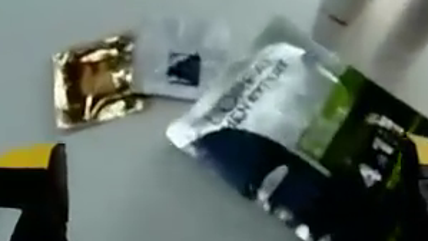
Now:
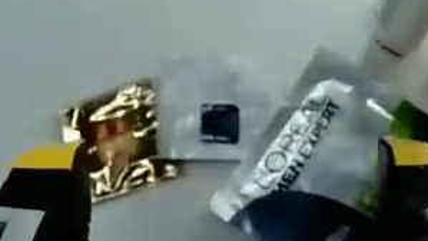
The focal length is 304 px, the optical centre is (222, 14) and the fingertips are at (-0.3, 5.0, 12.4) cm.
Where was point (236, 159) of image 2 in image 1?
[194, 99]
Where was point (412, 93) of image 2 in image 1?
[359, 62]
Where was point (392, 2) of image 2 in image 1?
out of view
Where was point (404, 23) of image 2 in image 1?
out of view
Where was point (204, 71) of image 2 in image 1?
[176, 28]
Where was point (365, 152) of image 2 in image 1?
[309, 105]
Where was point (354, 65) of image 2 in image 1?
[305, 32]
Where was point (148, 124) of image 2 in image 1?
[125, 66]
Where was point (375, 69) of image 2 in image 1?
[323, 36]
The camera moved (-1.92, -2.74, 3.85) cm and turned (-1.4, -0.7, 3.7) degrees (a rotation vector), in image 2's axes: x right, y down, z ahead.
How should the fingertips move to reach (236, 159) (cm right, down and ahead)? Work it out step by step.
In image 1: (194, 99)
Lens distortion: too large to triangulate
Depth ≈ 14.8 cm
Right of the camera ≈ 0.8 cm
Down from the camera ≈ 7.7 cm
Offset = (right, down, depth) - fingertips = (0.8, 7.7, 14.8) - (-0.3, 5.0, 12.4) = (1.1, 2.7, 2.4) cm
Would closing now pinch that exact spot? no
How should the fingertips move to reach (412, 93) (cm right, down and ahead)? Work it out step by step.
In image 1: (359, 62)
Lens distortion: too large to triangulate
Depth ≈ 16.6 cm
Right of the camera ≈ 12.5 cm
Down from the camera ≈ 5.2 cm
Offset = (right, down, depth) - fingertips = (12.5, 5.2, 16.6) - (-0.3, 5.0, 12.4) = (12.8, 0.2, 4.2) cm
Would closing now pinch that exact spot? no
